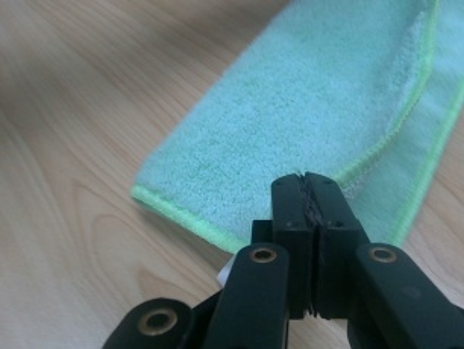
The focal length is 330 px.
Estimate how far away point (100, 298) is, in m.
0.152
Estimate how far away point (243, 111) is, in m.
0.200
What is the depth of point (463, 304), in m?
0.135
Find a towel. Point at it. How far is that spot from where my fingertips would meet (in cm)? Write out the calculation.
Where the fingertips would meet: at (298, 201), depth ≈ 11.2 cm
Towel: at (334, 102), depth ≈ 19.7 cm
Forward = object depth - fingertip depth = 19.7 - 11.2 = 8.5 cm
Right of the fingertips ≈ 2.8 cm
Down from the fingertips ≈ -5.4 cm
Distance = sqrt(forward^2 + right^2 + down^2) = sqrt(8.5^2 + 2.8^2 + (-5.4)^2) = 10.5 cm
